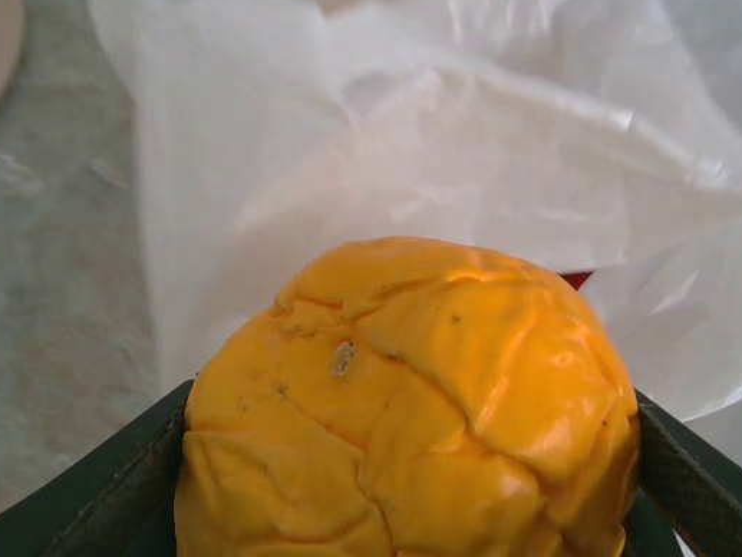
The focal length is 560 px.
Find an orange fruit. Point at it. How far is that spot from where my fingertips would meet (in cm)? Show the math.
Where the fingertips would meet: pixel (400, 408), depth: about 9.6 cm
Orange fruit: pixel (409, 399), depth: about 7.1 cm
Ahead = object depth - fingertip depth = 7.1 - 9.6 = -2.5 cm
Right of the fingertips: about 0.1 cm
Down from the fingertips: about -1.0 cm
Straight-line distance = sqrt(ahead^2 + right^2 + down^2) = sqrt((-2.5)^2 + 0.1^2 + (-1.0)^2) = 2.7 cm
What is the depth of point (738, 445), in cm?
36.9
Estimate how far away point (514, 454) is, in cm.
6.7
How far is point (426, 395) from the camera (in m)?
0.071
